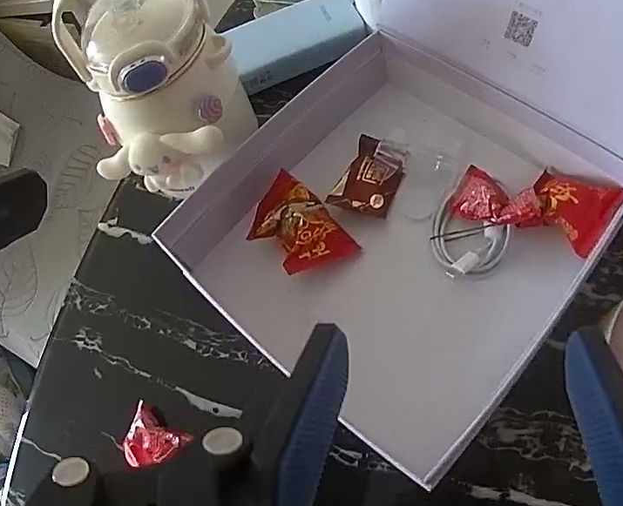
Question: What's the distance to the surface at (148, 317) from the camera position?
Answer: 37.1 cm.

Question: What depth would a depth sensor at the camera report for the surface at (535, 15)?
Answer: 27.2 cm.

Question: Would the surface at (162, 181) be more than 50 cm from the camera in this shot? Answer yes or no.
Answer: No.

